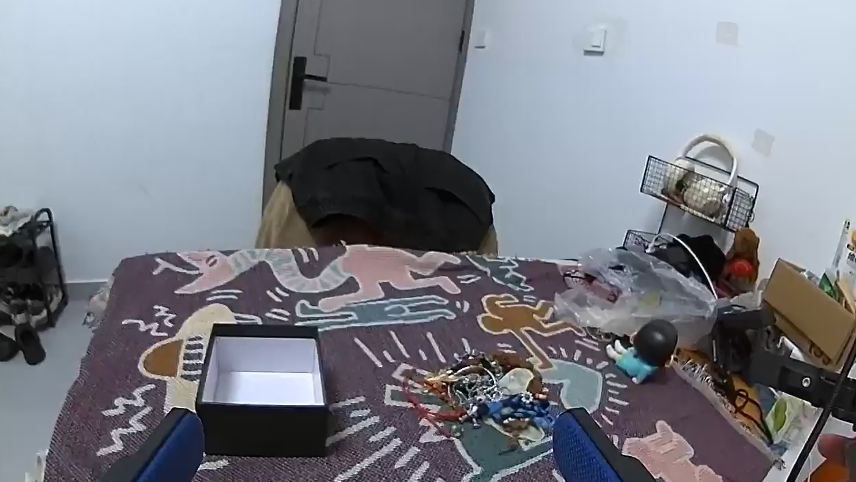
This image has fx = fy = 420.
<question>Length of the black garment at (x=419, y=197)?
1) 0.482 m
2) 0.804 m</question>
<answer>1)</answer>
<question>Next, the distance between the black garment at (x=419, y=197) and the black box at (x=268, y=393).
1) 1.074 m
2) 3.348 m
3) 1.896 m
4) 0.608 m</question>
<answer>4)</answer>
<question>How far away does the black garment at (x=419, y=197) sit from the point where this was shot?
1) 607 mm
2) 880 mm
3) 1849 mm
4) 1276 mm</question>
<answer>2)</answer>
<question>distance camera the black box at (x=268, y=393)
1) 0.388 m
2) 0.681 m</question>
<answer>1)</answer>
